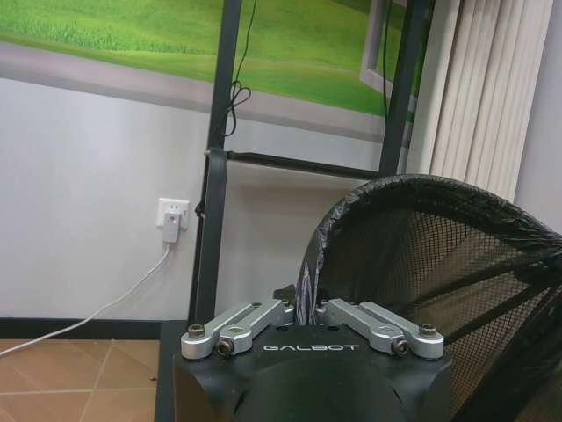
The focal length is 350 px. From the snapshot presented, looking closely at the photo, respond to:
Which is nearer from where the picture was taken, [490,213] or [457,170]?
[490,213]

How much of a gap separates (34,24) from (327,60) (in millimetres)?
778

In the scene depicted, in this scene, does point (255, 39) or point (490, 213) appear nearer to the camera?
point (490, 213)

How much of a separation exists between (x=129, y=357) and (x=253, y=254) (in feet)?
1.48

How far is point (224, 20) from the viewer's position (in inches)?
32.73

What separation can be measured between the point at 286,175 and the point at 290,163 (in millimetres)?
315

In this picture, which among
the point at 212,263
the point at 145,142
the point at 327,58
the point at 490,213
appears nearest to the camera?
the point at 490,213

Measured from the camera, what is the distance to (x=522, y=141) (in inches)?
43.46

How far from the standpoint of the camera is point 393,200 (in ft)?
0.86

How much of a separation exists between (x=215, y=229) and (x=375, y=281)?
535mm

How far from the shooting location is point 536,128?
1113mm

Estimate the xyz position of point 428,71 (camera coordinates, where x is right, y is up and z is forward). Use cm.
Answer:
(45.1, 44.5, 105.8)

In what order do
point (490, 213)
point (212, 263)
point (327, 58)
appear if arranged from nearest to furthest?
point (490, 213) < point (212, 263) < point (327, 58)

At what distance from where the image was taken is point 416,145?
1078 mm

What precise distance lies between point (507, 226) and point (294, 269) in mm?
904

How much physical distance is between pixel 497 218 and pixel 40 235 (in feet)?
3.49

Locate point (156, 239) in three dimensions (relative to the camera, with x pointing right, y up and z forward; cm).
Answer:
(-36.6, -6.9, 101.2)

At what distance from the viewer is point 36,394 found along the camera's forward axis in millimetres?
765

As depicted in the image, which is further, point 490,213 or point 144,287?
point 144,287

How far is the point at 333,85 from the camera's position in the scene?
107.0 centimetres

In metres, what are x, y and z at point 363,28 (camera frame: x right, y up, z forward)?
(0.255, 0.582, 1.065)

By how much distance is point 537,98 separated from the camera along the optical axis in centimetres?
111.6

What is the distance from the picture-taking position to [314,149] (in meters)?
1.09
